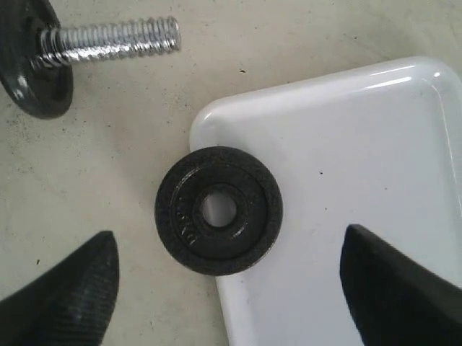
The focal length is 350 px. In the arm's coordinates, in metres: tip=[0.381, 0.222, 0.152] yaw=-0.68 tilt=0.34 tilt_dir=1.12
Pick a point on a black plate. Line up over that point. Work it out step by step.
Black plate: pixel (218, 210)
Where the gripper would land: (240, 198)
Gap right in the picture ≈ -0.016 m
Gap up in the picture ≈ -0.010 m
Picture right, in the arm's axes = (cos(yaw), sin(yaw)) = (cos(-0.68), sin(-0.68)) = (0.778, -0.629)
Picture up, in the arm's axes = (-sin(yaw), cos(yaw)) = (0.629, 0.778)
Move = gap right · picture right + gap up · picture up = -0.016 · (0.778, -0.629) + (-0.010) · (0.629, 0.778) = (-0.019, 0.002) m
New position = tip + move = (0.381, 0.222) + (-0.019, 0.002) = (0.362, 0.224) m
Distance to move = √((-0.019)² + 0.002²) = 0.019 m
Lined up already (within 0.02 m)? 0.019 < 0.02, so yes
